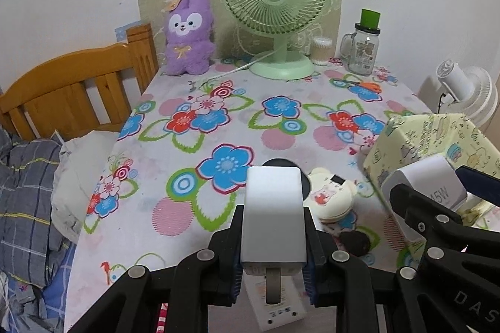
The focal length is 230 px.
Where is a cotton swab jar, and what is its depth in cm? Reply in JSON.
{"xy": [321, 50], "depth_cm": 58.2}
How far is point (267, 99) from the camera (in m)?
0.454
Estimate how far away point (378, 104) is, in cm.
46.3
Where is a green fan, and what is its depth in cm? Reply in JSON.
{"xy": [275, 5], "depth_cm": 36.9}
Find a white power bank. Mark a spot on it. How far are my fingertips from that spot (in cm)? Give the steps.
Where the fingertips would meet: pixel (269, 212), depth ≈ 13.1 cm
White power bank: pixel (272, 212), depth ≈ 9.2 cm
Ahead = object depth - fingertip depth = 9.2 - 13.1 = -3.9 cm
Right of the fingertips ≈ 0.1 cm
Down from the fingertips ≈ -1.0 cm
Straight-line distance = √(ahead² + right² + down²) = √((-3.9)² + 0.1² + (-1.0)²) = 4.0 cm
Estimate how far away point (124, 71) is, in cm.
58.3
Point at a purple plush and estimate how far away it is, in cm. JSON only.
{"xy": [188, 35], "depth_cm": 48.1}
